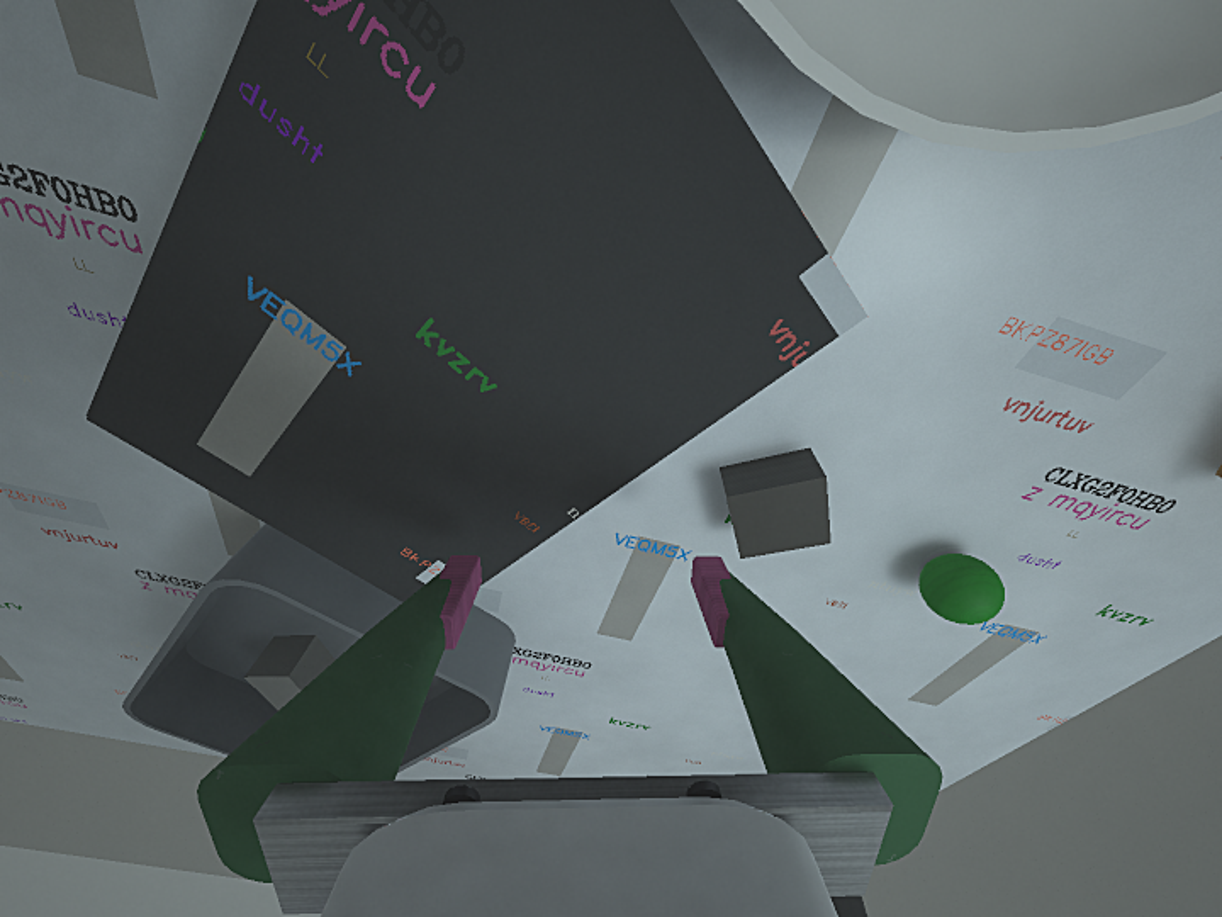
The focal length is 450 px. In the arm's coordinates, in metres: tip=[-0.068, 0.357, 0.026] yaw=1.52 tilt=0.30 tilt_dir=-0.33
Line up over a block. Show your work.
Block: at (778, 503)
Where the gripper would land: (599, 474)
Offset right in the image ~ 0.066 m
Offset up in the image ~ 0.006 m (measured parallel to the ground, though from here the point appears below the landing spot)
Image right, in the arm's axes = (cos(yaw), sin(yaw)) = (cos(1.52), sin(1.52)) = (0.051, 0.999)
Image up, in the arm's axes = (-sin(yaw), cos(yaw)) = (-0.999, 0.051)
Move = offset right * image right + offset up * image up = 0.066 * (0.051, 0.999) + 0.006 * (-0.999, 0.051) = (-0.003, 0.066) m
Target = tip + move = (-0.068, 0.357) + (-0.003, 0.066) = (-0.071, 0.423) m
Length of the move = sqrt((-0.003)**2 + 0.066**2) = 0.066 m
Lined up before the move (within 0.02 m)? 0.066 >= 0.02, so no
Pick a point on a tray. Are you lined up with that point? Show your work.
Tray: at (252, 618)
Where the gripper would land: (599, 474)
Offset right in the image ~ -0.187 m
Offset up in the image ~ -0.111 m
Image right, in the arm's axes = (cos(yaw), sin(yaw)) = (cos(1.52), sin(1.52)) = (0.051, 0.999)
Image up, in the arm's axes = (-sin(yaw), cos(yaw)) = (-0.999, 0.051)
Move = offset right * image right + offset up * image up = -0.187 * (0.051, 0.999) + (-0.111) * (-0.999, 0.051) = (0.101, -0.192) m
Target = tip + move = (-0.068, 0.357) + (0.101, -0.192) = (0.033, 0.165) m
Length of the move = sqrt(0.101**2 + (-0.192)**2) = 0.217 m
Lined up (within 0.02 m)? 0.217 >= 0.02, so no
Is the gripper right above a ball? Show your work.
Ball: at (961, 588)
Where the gripper would land: (599, 474)
Offset right in the image ~ 0.145 m
Offset up in the image ~ -0.027 m
Image right, in the arm's axes = (cos(yaw), sin(yaw)) = (cos(1.52), sin(1.52)) = (0.051, 0.999)
Image up, in the arm's axes = (-sin(yaw), cos(yaw)) = (-0.999, 0.051)
Move = offset right * image right + offset up * image up = 0.145 * (0.051, 0.999) + (-0.027) * (-0.999, 0.051) = (0.034, 0.143) m
Target = tip + move = (-0.068, 0.357) + (0.034, 0.143) = (-0.034, 0.500) m
Length of the move = sqrt(0.034**2 + 0.143**2) = 0.147 m
Lined up (within 0.02 m)? 0.147 >= 0.02, so no
